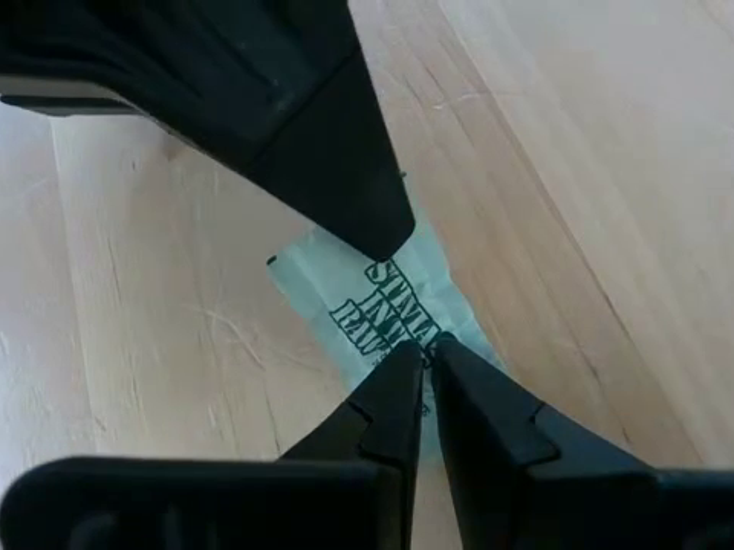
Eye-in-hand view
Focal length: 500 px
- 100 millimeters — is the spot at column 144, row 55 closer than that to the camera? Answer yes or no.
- yes
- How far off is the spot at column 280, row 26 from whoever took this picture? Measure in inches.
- 3.1 inches
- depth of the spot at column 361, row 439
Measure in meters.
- 0.063 meters
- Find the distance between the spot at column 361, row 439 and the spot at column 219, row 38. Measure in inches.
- 2.5 inches
